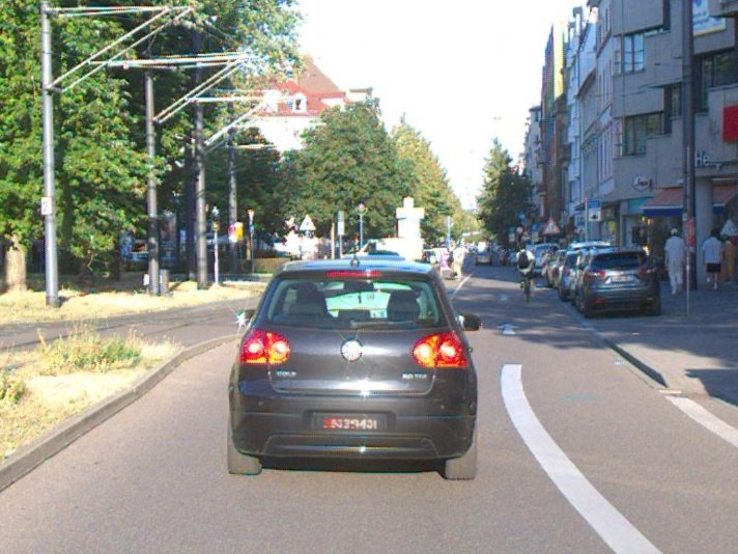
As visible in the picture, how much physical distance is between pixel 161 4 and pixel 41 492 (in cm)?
3613

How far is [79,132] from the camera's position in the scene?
43426 millimetres

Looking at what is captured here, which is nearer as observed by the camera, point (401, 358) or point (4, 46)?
point (401, 358)

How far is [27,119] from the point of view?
44.6m

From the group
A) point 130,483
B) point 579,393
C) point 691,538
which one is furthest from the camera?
point 579,393

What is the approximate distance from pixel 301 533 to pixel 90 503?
1.54 m

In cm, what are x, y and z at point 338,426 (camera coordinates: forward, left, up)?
(1058, 20, -90)

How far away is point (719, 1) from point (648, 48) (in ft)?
70.6

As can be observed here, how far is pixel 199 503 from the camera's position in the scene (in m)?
10.2

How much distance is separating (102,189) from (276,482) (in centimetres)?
3416

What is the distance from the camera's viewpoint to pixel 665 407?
54.5 ft

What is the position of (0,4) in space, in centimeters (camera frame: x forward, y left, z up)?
(4105, 911, 641)

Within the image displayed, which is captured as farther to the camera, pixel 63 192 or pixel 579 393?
pixel 63 192

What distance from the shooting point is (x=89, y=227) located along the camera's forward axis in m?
44.7

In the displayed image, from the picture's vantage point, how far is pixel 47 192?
132ft

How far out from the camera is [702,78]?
57375 mm

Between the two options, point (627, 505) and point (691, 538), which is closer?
point (691, 538)

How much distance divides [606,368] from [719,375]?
2278 mm

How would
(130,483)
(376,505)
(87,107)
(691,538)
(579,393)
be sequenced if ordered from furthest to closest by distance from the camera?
(87,107), (579,393), (130,483), (376,505), (691,538)

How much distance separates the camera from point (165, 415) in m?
15.2

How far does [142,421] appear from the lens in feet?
48.4

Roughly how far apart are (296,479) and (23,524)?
239 cm

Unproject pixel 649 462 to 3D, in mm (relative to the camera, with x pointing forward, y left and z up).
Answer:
(12445, -2062, -1299)
